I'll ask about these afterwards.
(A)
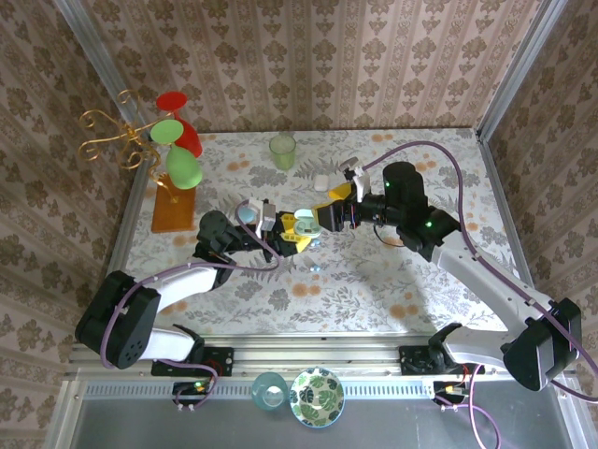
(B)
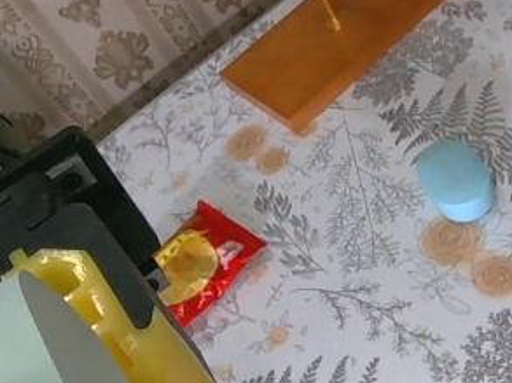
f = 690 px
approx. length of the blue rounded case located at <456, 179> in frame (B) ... 6.1 cm
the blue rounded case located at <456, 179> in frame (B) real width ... 4.2 cm
